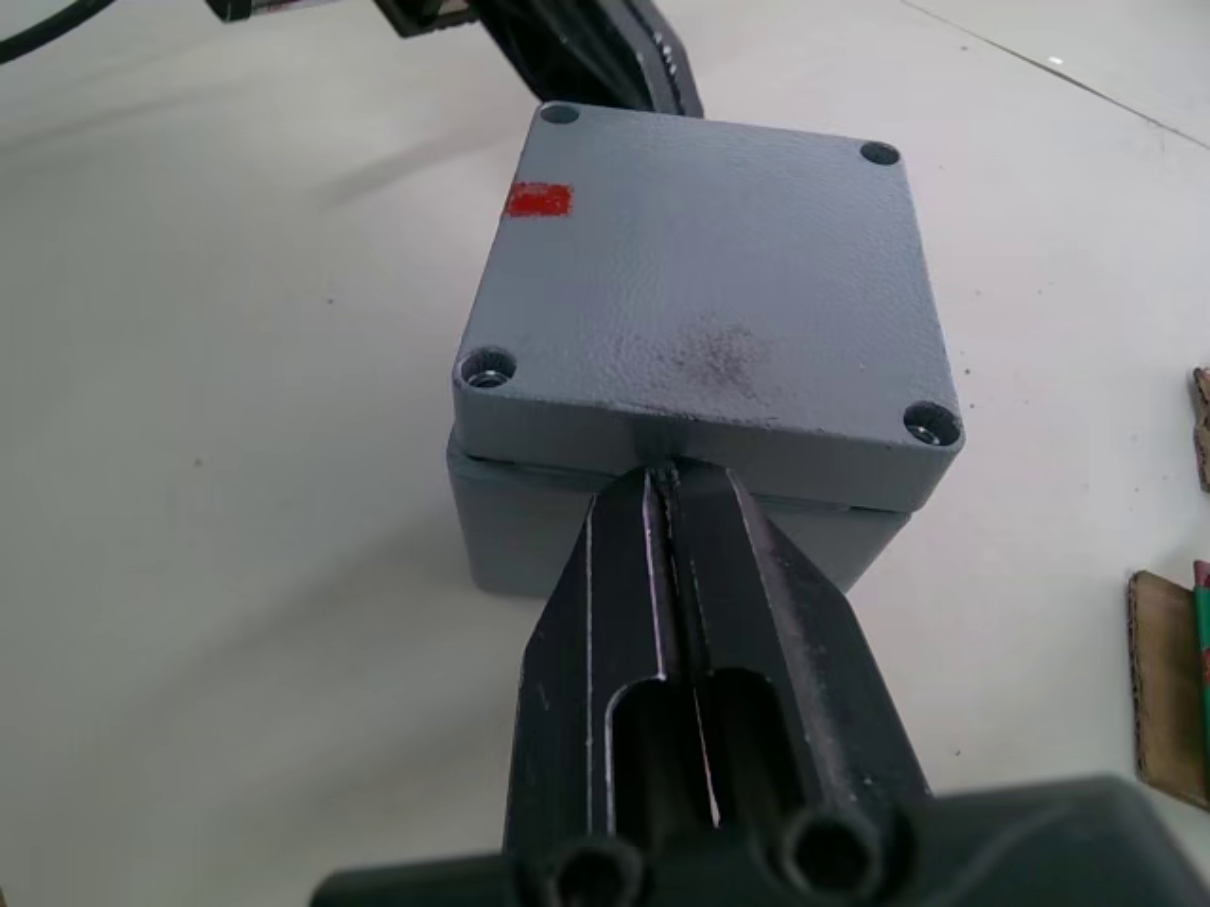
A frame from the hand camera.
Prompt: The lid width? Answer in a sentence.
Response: I'd put it at 6.7 centimetres.

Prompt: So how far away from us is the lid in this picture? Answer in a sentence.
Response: I'd say 11.0 centimetres.

